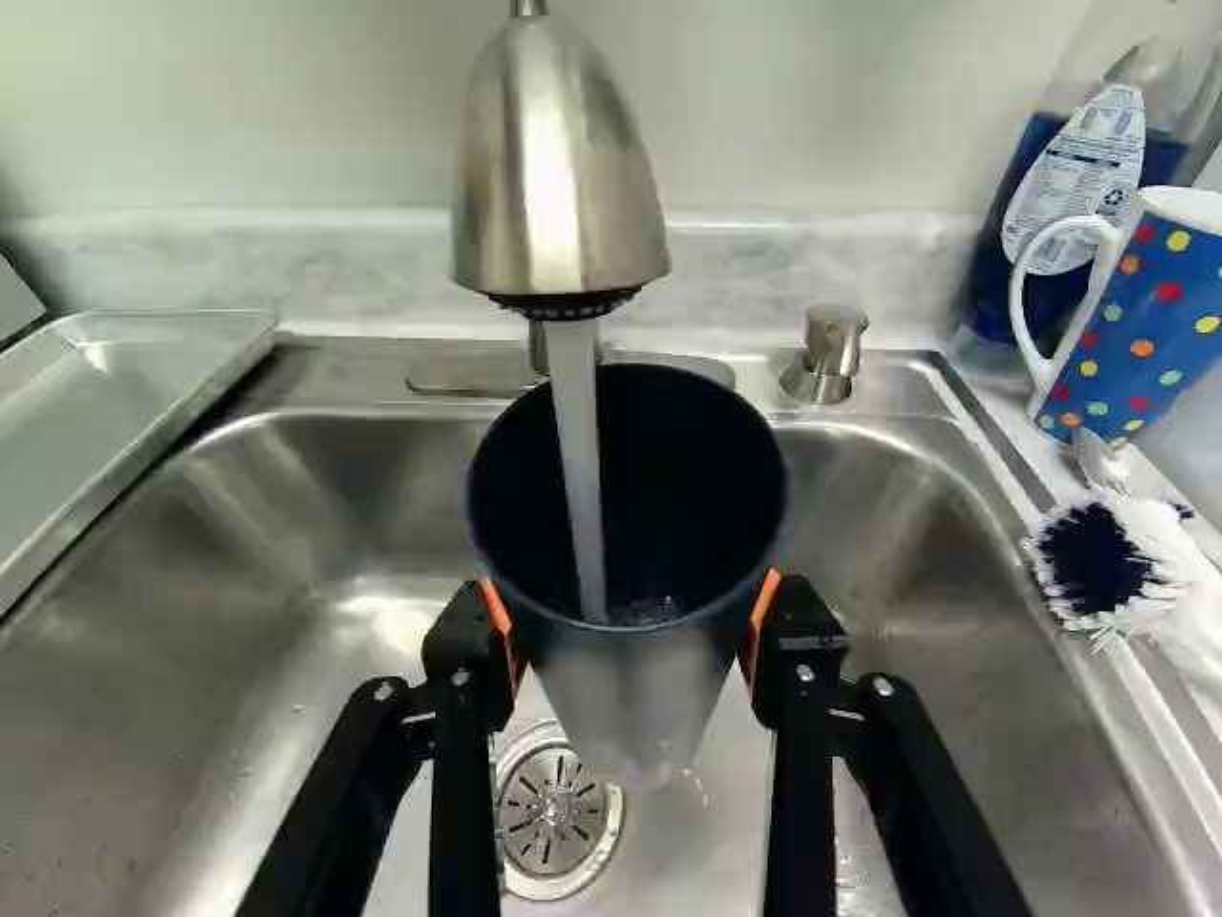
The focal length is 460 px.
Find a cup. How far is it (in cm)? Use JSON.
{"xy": [1142, 335], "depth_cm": 25.1}
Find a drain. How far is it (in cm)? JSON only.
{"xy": [558, 812], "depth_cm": 36.2}
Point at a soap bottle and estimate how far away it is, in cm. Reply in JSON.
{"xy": [1110, 134], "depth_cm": 25.7}
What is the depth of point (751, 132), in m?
0.339
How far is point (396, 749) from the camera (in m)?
0.112
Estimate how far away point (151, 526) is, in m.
0.297
